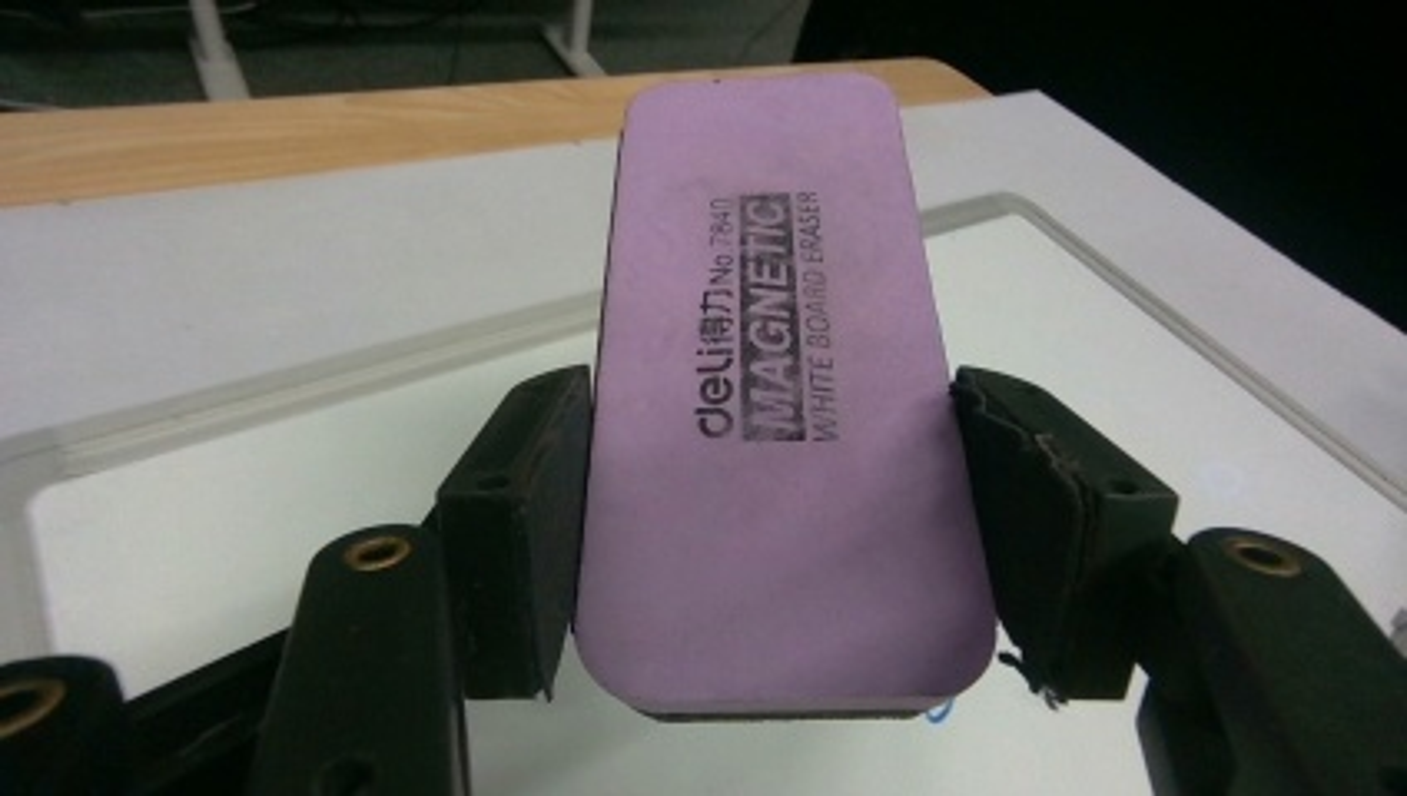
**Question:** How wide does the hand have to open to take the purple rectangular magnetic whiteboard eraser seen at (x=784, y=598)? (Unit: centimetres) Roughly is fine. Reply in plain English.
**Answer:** The width across the purple rectangular magnetic whiteboard eraser seen at (x=784, y=598) works out to 4 centimetres.

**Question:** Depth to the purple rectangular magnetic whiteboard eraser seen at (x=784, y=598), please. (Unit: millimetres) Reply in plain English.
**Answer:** The depth of the purple rectangular magnetic whiteboard eraser seen at (x=784, y=598) is 81 millimetres.

